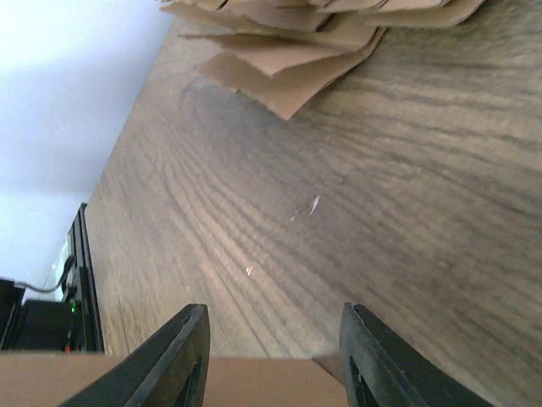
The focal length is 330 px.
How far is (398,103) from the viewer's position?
16.8cm

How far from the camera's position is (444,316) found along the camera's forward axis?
4.87 inches

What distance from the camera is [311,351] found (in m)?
0.163

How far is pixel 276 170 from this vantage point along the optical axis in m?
0.225

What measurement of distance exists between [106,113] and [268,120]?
1.629 ft

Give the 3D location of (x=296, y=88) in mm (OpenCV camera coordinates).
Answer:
(16, -69, 197)

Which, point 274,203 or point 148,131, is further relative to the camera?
point 148,131

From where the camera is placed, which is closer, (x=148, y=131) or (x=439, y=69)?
(x=439, y=69)

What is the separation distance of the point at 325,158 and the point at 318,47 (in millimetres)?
71

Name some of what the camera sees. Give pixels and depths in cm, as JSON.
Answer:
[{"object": "pale wall", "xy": [51, 102], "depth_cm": 57.4}]

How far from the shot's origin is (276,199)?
0.709ft

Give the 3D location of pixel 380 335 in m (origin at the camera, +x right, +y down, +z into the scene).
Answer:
(0.024, 0.029, 0.072)

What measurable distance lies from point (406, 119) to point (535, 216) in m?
0.071

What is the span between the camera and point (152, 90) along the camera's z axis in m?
0.519

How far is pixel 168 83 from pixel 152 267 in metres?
0.275

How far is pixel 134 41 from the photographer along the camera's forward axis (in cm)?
59.8

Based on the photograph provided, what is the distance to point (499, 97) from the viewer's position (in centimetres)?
13.2

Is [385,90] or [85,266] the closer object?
[385,90]
